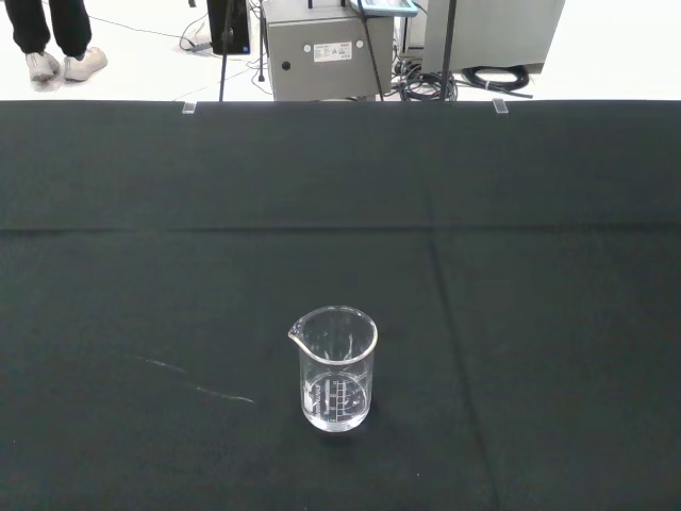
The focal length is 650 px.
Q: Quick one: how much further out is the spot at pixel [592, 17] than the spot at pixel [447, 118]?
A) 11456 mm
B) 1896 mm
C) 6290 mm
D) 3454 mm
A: B
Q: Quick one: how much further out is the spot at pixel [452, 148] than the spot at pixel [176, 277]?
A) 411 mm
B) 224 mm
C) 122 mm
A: B
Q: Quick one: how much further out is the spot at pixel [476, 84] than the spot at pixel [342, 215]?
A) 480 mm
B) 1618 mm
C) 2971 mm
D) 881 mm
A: B
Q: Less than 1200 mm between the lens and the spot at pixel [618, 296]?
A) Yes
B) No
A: A
